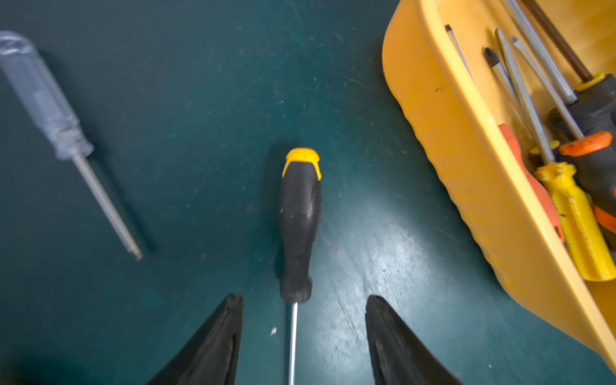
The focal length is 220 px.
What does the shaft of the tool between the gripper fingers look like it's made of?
It looks like metal.
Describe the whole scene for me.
A black-handled screwdriver with a yellow end lies on a dark green surface, with its shaft running down between two black gripper fingers. A clear-handled screwdriver lies to the left. On the right, a yellow-orange bin holds several more hand tools.
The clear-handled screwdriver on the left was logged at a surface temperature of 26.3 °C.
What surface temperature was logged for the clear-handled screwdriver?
It was logged at 26.3 °C.
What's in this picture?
Two screwdrivers on a dark green surface beside a yellow-orange bin of tools, with black gripper fingers at the bottom edge.
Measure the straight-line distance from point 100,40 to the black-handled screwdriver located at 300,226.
The distance is about 169 millimeters.
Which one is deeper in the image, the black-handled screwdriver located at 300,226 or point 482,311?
The farther one is point 482,311.
